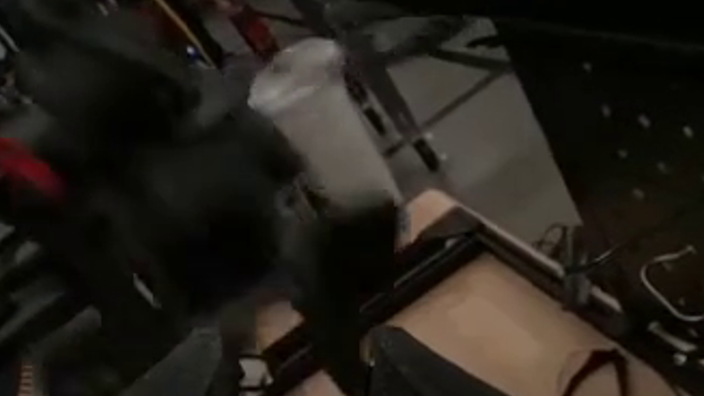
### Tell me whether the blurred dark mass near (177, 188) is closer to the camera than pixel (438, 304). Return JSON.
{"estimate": true}

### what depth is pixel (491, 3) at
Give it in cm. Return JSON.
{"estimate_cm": 26.5}

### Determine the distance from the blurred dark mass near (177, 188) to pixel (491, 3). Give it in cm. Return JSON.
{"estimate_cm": 14.5}

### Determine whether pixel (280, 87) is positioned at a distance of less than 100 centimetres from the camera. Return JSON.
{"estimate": false}

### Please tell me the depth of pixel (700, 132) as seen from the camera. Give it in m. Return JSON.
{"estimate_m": 0.394}

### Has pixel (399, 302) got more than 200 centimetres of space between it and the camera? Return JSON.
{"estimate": false}

